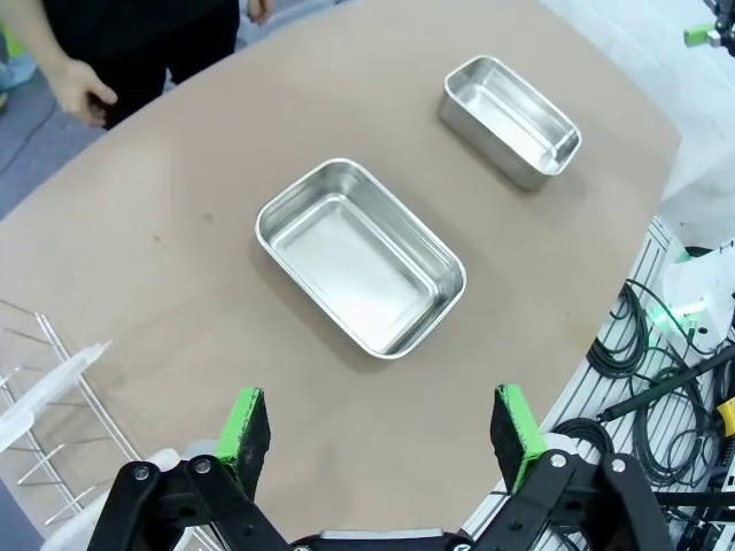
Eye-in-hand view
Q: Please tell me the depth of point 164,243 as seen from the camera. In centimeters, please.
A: 38.8
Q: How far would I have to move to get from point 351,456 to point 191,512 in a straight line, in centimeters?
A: 29.2
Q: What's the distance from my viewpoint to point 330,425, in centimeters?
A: 36.7
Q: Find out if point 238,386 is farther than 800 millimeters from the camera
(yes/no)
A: No
